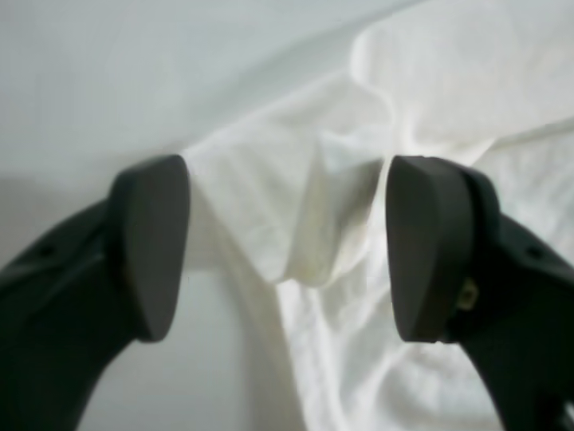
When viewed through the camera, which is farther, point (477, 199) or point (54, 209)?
point (54, 209)

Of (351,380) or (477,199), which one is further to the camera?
(351,380)

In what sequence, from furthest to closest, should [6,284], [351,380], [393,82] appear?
[351,380] → [393,82] → [6,284]

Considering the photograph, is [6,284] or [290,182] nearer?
[6,284]

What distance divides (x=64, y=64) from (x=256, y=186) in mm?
90

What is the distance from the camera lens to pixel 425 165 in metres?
0.093

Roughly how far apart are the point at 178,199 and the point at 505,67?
121 mm

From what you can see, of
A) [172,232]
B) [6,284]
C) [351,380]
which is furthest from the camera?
[351,380]

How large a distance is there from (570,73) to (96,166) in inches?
7.31

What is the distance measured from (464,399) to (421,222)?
0.145 metres

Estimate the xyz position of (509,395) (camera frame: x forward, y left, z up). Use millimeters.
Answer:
(78, -41, -33)

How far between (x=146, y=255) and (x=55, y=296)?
0.023m

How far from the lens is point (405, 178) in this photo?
100mm

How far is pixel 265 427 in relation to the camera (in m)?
0.216

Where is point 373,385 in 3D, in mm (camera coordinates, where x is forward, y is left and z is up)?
(200, -40, -78)

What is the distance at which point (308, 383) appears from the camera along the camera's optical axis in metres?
0.204

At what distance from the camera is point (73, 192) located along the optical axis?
189 mm

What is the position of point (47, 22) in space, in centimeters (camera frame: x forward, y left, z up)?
(16.8, 9.2, 7.4)

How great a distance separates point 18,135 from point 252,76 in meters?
0.103

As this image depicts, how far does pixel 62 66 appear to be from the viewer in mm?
173

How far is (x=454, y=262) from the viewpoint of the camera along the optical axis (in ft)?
0.256

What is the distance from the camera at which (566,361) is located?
6.6cm

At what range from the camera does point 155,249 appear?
0.098 meters
